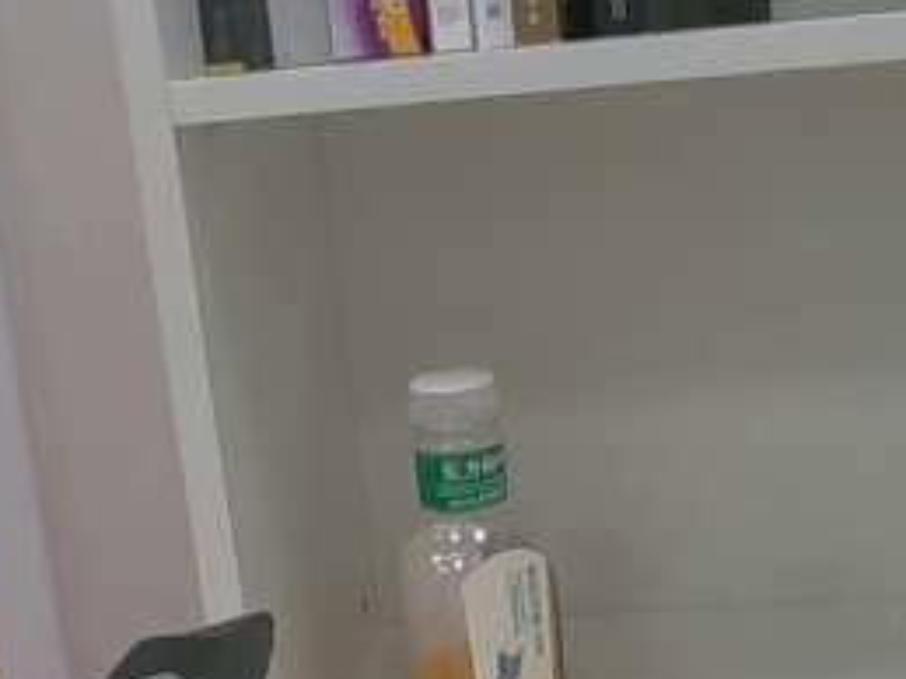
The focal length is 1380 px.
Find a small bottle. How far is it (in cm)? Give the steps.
Position in the image: (470, 565)
Edges: (403, 574), (545, 556)
Size in pixels = √((545 − 403)² + (574 − 556)²) = 143 px
Actual size ≈ 6.6 cm
Depth = focal length × actual size ÷ size in pixels = 1380 × 6.6 ÷ 143 = 63.7 cm
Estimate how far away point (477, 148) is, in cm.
79.4
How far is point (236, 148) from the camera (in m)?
0.644
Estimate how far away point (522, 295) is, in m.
0.810
